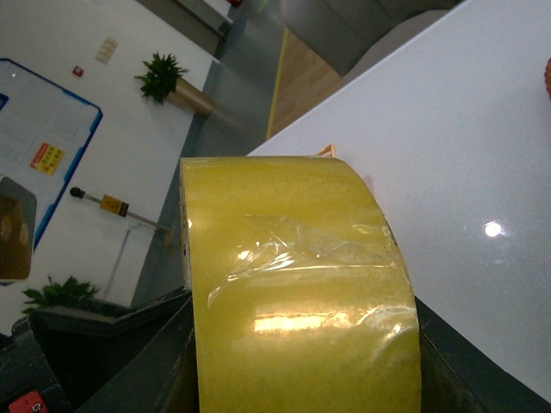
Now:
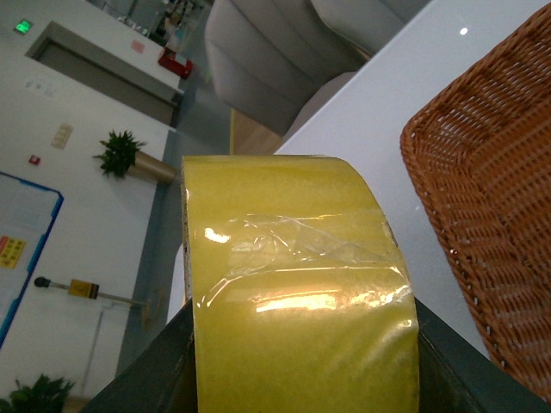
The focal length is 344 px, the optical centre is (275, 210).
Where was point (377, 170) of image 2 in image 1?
[481, 108]
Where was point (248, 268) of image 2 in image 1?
moved
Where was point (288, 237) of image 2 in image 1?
moved
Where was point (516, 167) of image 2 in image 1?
out of view
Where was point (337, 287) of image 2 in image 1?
moved
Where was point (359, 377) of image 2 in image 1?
moved
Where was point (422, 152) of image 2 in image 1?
out of view
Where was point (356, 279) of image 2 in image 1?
moved
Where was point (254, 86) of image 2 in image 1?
[323, 14]
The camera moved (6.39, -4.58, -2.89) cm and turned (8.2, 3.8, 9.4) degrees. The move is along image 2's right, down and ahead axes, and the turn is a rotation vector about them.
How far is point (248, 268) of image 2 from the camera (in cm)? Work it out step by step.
In image 1: it moved, so can't triangulate
Depth by eye ≈ 7.5 cm
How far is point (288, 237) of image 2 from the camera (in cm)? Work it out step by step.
In image 1: it moved, so can't triangulate
Depth by eye ≈ 8.1 cm
